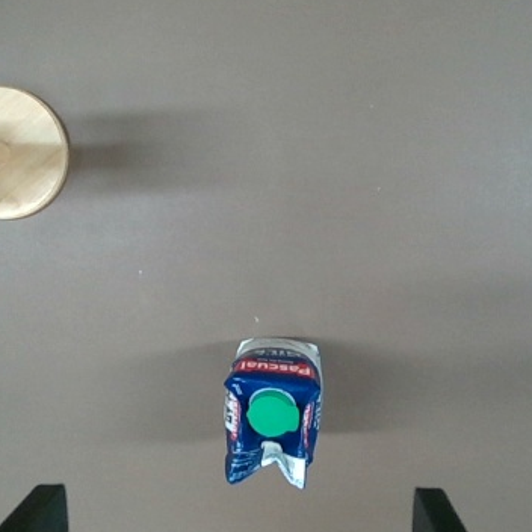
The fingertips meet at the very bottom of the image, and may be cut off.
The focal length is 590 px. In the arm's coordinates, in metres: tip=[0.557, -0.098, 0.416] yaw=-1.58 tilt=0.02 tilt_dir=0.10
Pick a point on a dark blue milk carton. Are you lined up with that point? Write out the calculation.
Dark blue milk carton: at (274, 384)
Where the gripper would land: (264, 363)
Error right in the picture ≈ 0.007 m
Error up in the picture ≈ -0.011 m
Picture right, in the arm's axes = (cos(yaw), sin(yaw)) = (cos(-1.58), sin(-1.58)) = (-0.009, -1.000)
Picture up, in the arm's axes = (-sin(yaw), cos(yaw)) = (1.000, -0.009)
Move = error right * picture right + error up * picture up = 0.007 * (-0.009, -1.000) + (-0.011) * (1.000, -0.009) = (-0.011, -0.007) m
New position = tip + move = (0.557, -0.098) + (-0.011, -0.007) = (0.546, -0.105) m
Length of the move = sqrt((-0.011)^2 + (-0.007)^2) = 0.013 m
Lined up (within 0.02 m)? 0.013 < 0.02, so yes
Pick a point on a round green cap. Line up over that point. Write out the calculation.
Round green cap: at (274, 414)
Where the gripper would land: (264, 363)
Error right in the picture ≈ 0.007 m
Error up in the picture ≈ -0.030 m
Picture right, in the arm's axes = (cos(yaw), sin(yaw)) = (cos(-1.58), sin(-1.58)) = (-0.009, -1.000)
Picture up, in the arm's axes = (-sin(yaw), cos(yaw)) = (1.000, -0.009)
Move = error right * picture right + error up * picture up = 0.007 * (-0.009, -1.000) + (-0.030) * (1.000, -0.009) = (-0.030, -0.007) m
New position = tip + move = (0.557, -0.098) + (-0.030, -0.007) = (0.527, -0.105) m
Length of the move = sqrt((-0.030)^2 + (-0.007)^2) = 0.031 m
Lined up already (within 0.02 m)? 0.031 >= 0.02, so no
